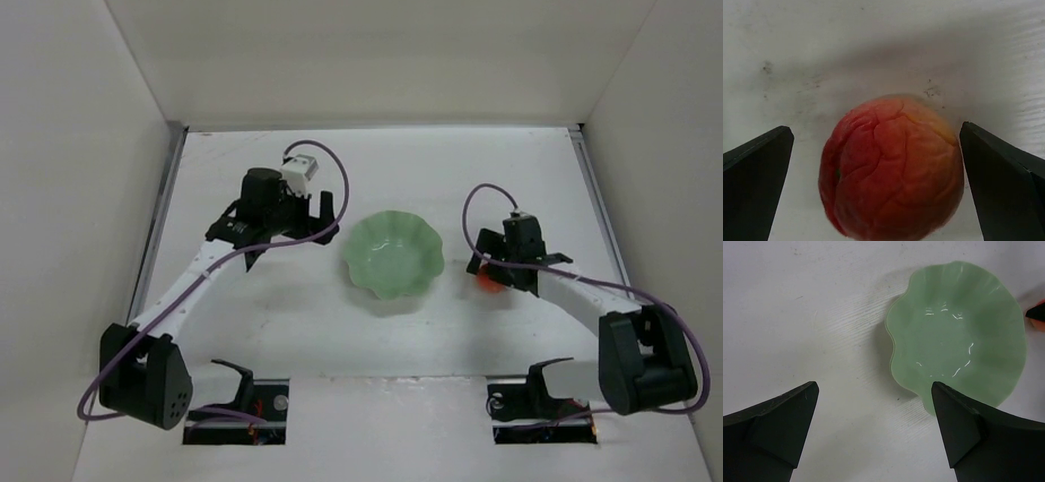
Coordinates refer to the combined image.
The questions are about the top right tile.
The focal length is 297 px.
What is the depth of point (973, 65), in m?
0.145
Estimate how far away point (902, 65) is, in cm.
15.3
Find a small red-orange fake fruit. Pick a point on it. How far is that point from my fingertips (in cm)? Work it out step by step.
Where the fingertips would meet: pixel (875, 131), depth ≈ 14.9 cm
Small red-orange fake fruit: pixel (891, 170), depth ≈ 11.7 cm
Forward = object depth − fingertip depth = 11.7 − 14.9 = -3.2 cm
Right of the fingertips ≈ 0.8 cm
Down from the fingertips ≈ 1.1 cm
Distance = √(forward² + right² + down²) = √((-3.2)² + 0.8² + 1.1²) = 3.5 cm
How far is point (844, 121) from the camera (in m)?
0.136
